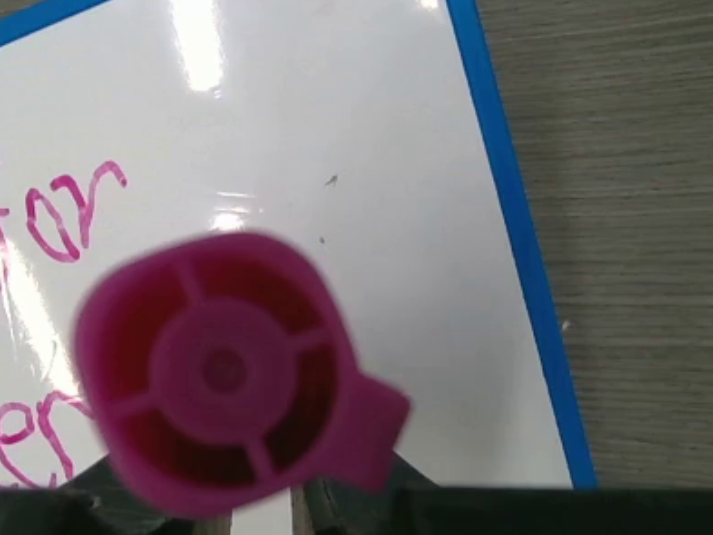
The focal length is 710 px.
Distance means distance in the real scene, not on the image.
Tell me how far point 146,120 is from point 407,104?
6.4 cm

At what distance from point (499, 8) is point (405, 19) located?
0.476 ft

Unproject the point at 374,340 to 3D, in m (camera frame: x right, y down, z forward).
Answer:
(0.004, 0.019, 0.183)

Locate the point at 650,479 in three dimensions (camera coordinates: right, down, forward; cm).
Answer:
(9.0, 6.5, 22.7)

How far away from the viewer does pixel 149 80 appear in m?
0.17

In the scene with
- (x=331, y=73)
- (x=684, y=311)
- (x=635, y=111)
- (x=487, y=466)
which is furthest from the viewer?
(x=635, y=111)

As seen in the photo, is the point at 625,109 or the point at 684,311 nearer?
the point at 684,311

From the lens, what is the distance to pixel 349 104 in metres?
0.17

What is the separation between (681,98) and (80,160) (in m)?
0.20

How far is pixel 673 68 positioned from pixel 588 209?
0.06 m

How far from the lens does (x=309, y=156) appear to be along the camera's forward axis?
0.17 metres

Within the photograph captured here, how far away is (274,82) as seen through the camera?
0.17 metres

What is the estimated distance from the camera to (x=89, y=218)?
18.1cm

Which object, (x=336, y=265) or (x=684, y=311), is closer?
(x=336, y=265)

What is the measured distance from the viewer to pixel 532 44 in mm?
284

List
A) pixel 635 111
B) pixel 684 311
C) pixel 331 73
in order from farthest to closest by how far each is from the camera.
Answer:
1. pixel 635 111
2. pixel 684 311
3. pixel 331 73

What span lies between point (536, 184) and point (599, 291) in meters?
0.04

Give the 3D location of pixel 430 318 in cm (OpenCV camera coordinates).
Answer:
(1.8, 1.3, 18.1)

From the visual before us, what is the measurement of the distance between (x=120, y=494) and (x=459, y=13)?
0.13m

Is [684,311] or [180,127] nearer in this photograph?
[180,127]

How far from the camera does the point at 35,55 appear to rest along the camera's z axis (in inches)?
6.76

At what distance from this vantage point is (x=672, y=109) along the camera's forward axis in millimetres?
260

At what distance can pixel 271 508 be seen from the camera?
19.7 centimetres
